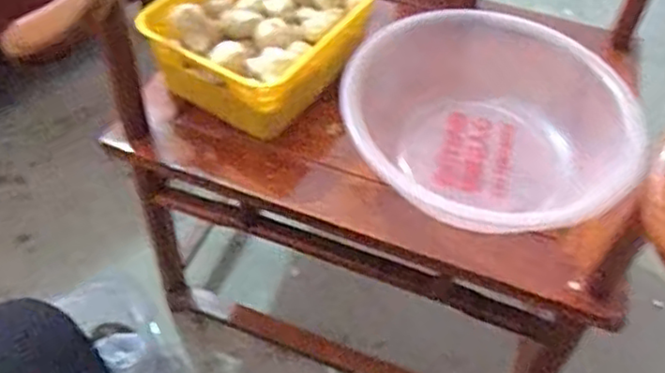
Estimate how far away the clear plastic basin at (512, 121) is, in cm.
73.3
